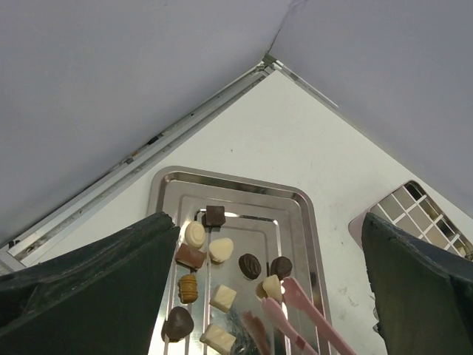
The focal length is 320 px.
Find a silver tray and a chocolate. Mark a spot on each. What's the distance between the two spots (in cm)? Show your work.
Silver tray: pixel (270, 227), depth ≈ 49.8 cm
Chocolate: pixel (248, 262), depth ≈ 43.9 cm
Gap in the image plane ≈ 4.9 cm
Depth gap = 49.8 − 43.9 = 5.9 cm
Total distance = √(gap in the image plane² + depth gap²) = √(4.9² + 5.9²) = 7.7 cm
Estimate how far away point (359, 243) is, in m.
0.549
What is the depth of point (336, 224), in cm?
55.9
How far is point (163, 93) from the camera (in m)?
0.476
